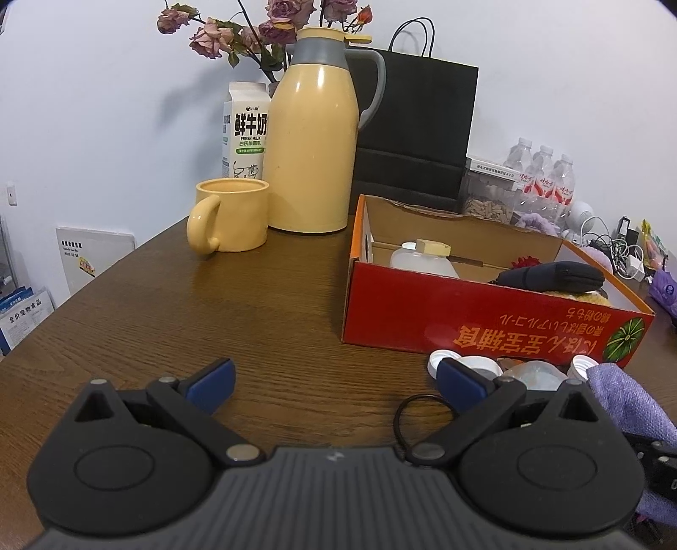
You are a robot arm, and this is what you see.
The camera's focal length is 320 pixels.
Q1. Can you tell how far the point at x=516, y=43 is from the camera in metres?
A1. 0.469 m

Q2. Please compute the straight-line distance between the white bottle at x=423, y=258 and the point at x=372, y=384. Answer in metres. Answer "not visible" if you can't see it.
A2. 0.147 m

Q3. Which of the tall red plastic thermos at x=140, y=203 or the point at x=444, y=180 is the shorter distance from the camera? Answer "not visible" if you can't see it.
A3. not visible

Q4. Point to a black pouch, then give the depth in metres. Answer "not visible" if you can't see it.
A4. x=550, y=275, 0.251 m

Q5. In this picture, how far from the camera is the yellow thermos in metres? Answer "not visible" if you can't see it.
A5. 0.391 m

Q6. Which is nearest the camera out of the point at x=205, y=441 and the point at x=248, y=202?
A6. the point at x=205, y=441

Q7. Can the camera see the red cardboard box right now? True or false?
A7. true

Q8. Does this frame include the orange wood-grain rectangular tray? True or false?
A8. false

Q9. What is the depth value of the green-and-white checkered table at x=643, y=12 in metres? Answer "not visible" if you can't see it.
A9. not visible

